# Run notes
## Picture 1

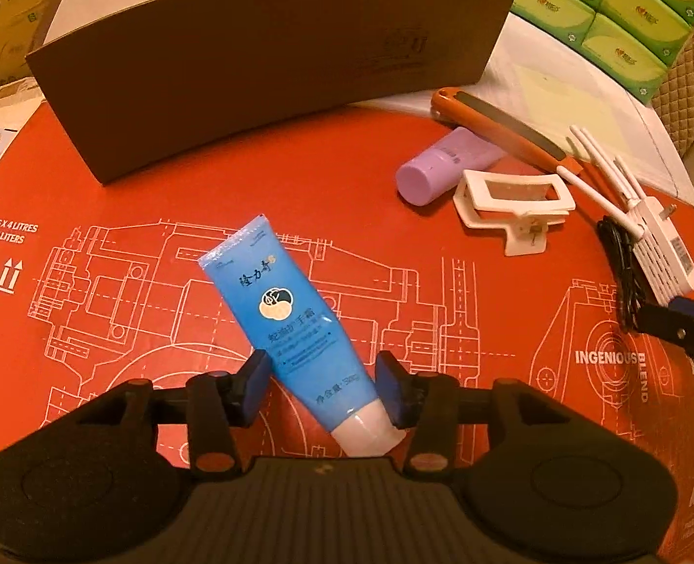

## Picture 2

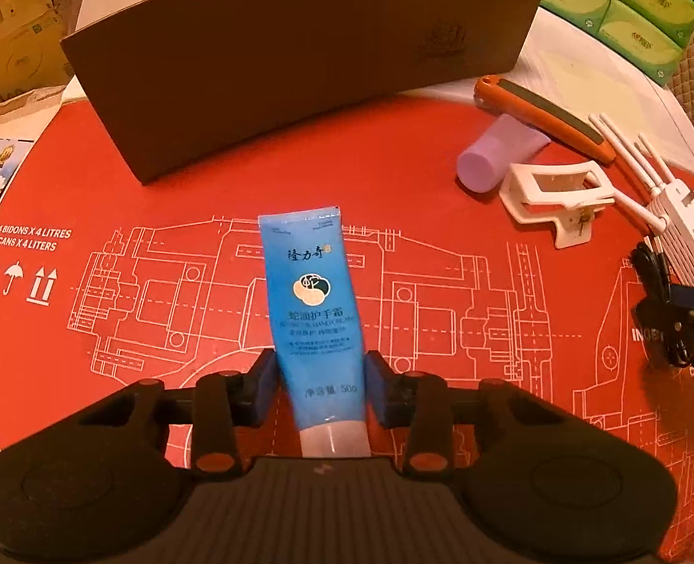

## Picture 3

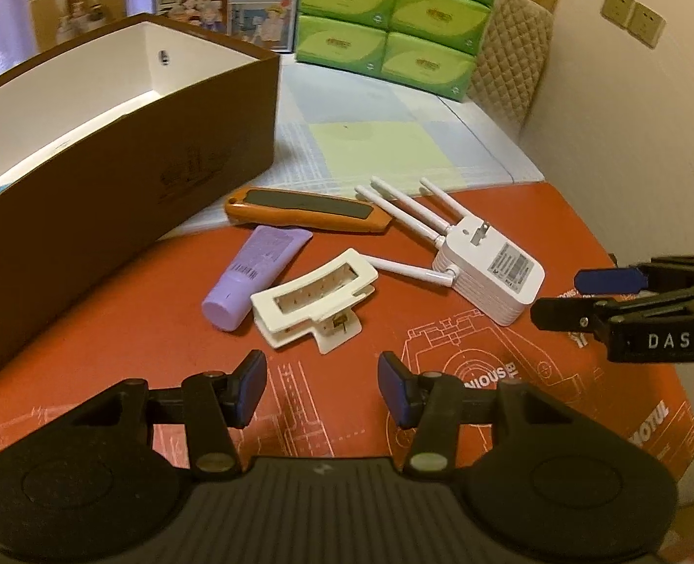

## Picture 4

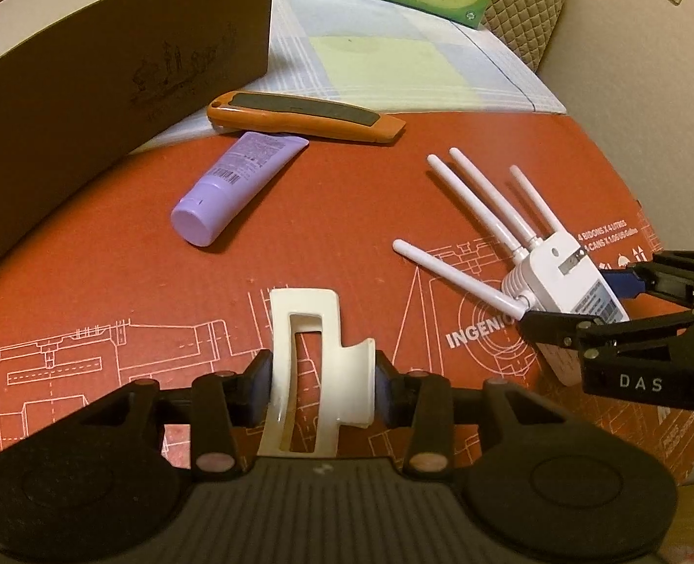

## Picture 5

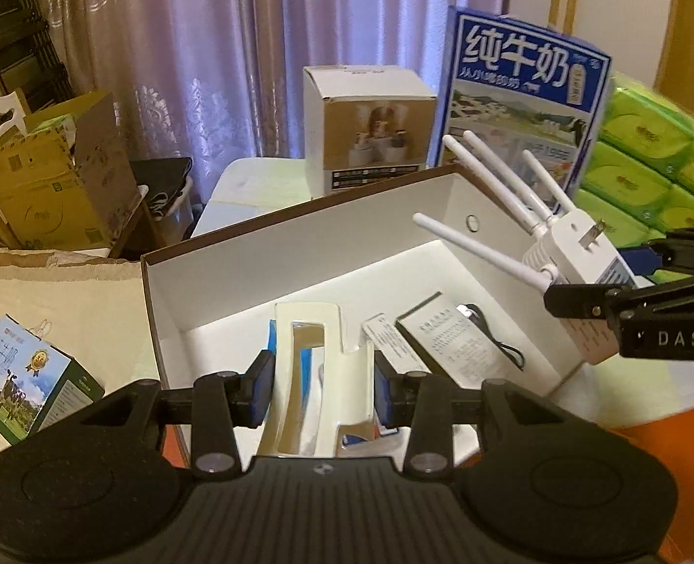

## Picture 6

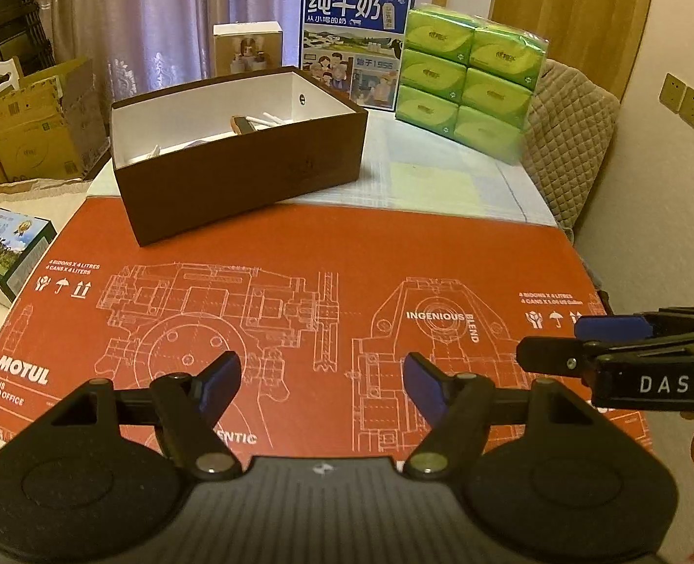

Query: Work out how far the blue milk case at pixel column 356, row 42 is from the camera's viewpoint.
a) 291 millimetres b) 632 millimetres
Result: b
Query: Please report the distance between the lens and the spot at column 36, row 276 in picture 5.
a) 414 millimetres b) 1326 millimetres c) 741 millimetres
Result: c
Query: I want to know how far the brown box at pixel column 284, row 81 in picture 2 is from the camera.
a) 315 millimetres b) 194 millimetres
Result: b
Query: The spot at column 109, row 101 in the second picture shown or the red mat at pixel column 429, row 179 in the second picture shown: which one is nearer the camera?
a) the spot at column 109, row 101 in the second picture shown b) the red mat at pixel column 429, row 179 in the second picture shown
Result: a
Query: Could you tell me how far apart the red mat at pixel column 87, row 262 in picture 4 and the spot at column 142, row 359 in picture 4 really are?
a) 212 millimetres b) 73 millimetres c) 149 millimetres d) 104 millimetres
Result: b
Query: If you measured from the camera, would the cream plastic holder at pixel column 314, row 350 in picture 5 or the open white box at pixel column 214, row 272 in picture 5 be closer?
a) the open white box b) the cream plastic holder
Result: b
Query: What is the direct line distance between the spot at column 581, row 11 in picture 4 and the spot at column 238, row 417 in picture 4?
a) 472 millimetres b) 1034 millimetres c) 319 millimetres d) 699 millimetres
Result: b
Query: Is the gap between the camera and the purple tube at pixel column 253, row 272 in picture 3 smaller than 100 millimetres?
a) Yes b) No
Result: b
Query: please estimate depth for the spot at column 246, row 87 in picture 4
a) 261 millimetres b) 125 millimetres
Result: a
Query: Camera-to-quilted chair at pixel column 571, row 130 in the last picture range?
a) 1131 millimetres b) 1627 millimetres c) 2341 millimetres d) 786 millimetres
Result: d
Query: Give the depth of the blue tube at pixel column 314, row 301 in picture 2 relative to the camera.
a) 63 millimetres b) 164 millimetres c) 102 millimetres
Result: b
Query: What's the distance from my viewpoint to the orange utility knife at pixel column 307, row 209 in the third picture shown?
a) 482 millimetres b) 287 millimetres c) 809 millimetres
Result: b
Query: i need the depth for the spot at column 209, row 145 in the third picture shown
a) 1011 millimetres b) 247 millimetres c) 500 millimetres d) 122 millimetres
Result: b
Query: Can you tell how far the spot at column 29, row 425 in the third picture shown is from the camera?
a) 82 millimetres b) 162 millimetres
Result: b
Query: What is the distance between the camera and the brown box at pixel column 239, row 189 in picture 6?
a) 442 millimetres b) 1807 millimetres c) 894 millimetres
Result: a
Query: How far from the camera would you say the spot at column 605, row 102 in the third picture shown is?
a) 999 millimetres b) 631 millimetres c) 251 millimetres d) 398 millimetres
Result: b
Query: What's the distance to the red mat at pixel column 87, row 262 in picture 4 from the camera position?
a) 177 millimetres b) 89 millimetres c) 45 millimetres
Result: a
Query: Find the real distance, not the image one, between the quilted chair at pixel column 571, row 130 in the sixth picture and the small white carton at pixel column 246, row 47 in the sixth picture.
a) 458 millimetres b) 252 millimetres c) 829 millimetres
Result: c
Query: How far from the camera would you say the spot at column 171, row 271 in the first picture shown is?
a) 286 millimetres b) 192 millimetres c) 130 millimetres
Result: b
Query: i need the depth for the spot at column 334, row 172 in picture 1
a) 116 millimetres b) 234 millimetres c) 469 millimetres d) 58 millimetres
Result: b
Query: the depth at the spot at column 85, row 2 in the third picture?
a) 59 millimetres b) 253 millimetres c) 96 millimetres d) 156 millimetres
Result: b
